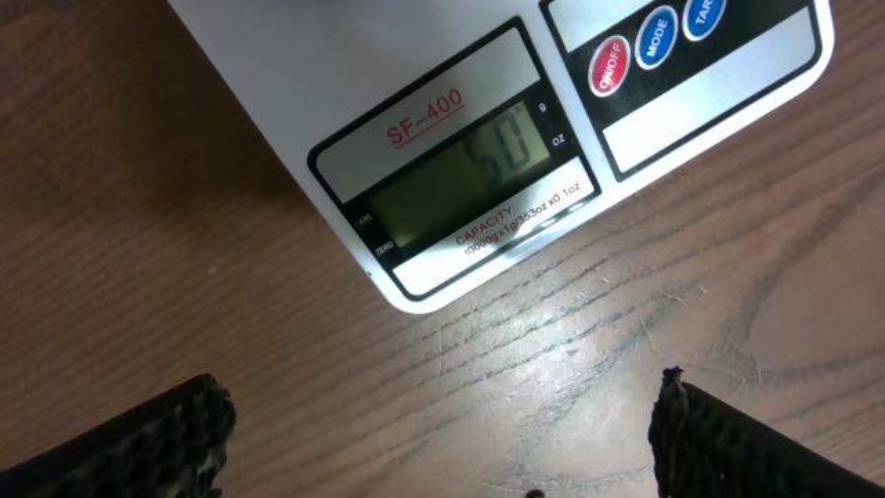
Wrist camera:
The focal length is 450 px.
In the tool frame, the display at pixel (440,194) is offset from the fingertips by 0.1 centimeters left, 2.9 centimeters up and 5.4 centimeters forward.
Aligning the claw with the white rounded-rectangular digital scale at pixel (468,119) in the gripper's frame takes 0.7 centimeters right and 5.0 centimeters up.
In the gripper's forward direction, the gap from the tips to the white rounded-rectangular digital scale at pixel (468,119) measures 5.6 centimeters.
